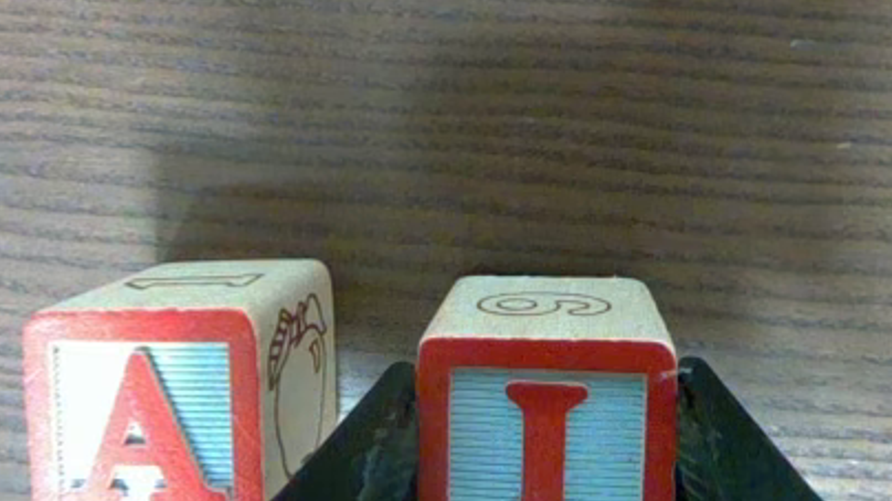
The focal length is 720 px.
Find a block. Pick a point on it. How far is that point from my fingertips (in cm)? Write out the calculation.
Where the fingertips would meet: at (523, 407), depth ≈ 9.5 cm
Block: at (548, 358), depth ≈ 8.1 cm
Forward = object depth − fingertip depth = 8.1 − 9.5 = -1.4 cm
Right of the fingertips ≈ 0.3 cm
Down from the fingertips ≈ -1.0 cm
Straight-line distance = √(forward² + right² + down²) = √((-1.4)² + 0.3² + (-1.0)²) = 1.7 cm
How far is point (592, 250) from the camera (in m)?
0.116
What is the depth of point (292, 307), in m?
0.100
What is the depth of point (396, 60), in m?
0.115
